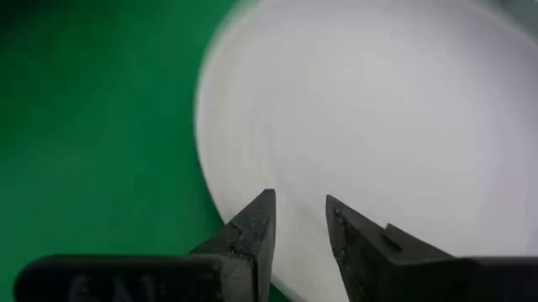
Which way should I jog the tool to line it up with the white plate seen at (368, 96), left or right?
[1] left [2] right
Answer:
2
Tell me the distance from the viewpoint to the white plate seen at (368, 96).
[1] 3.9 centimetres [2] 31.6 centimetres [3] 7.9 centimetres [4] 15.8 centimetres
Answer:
4
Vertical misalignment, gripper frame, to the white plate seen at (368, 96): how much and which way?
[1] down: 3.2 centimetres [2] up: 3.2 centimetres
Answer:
2
